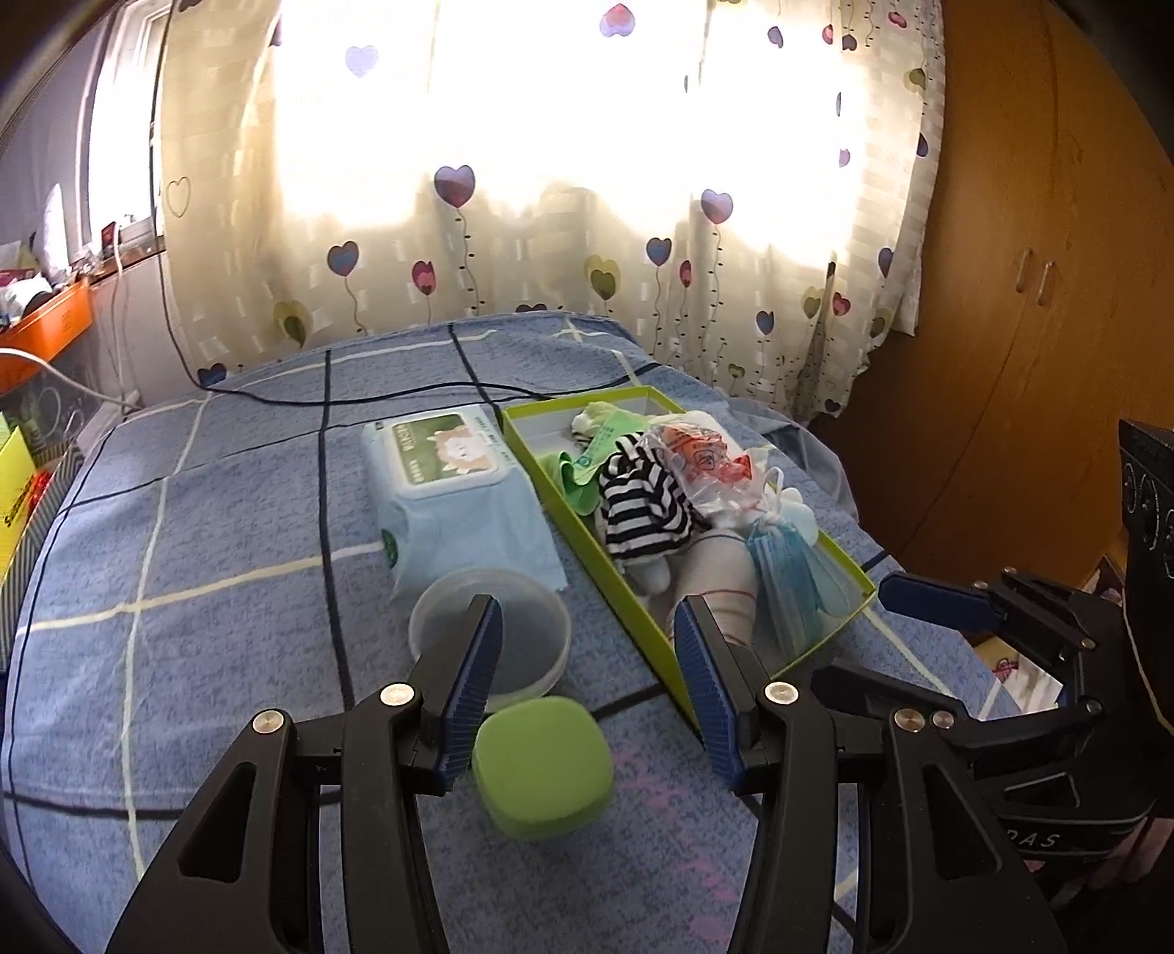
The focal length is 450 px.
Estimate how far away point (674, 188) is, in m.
0.586
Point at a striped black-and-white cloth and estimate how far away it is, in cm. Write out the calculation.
Location: (646, 511)
Edge pixels: (636, 437), (652, 557)
Size in pixels = sqrt((652 - 636)^2 + (557 - 437)^2) = 121 px
True size: about 7.0 cm
Depth = focal length * true size / size in pixels = 450 * 7.0 / 121 = 26.0 cm
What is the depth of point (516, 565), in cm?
23.7
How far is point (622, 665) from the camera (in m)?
0.237
